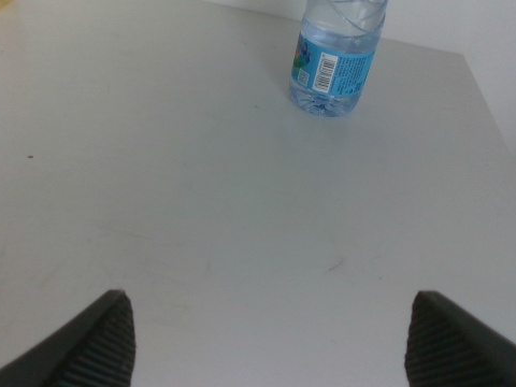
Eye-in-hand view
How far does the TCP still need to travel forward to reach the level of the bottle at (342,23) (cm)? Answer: 29.9 centimeters.
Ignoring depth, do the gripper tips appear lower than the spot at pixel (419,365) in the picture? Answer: No.
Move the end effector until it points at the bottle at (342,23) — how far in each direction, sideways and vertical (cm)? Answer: Right: 6.5 centimeters, up: 6.3 centimeters.
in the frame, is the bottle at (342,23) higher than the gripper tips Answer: Yes.
